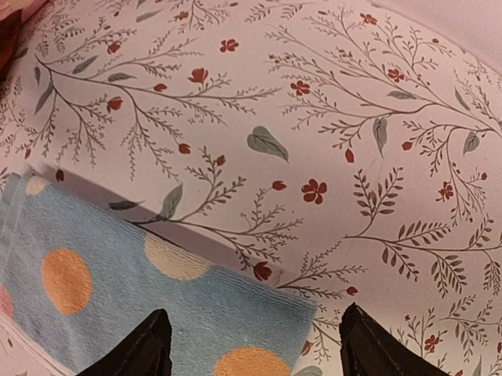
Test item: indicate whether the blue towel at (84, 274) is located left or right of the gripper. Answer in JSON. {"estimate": "left"}
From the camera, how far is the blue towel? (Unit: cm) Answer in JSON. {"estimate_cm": 14.2}
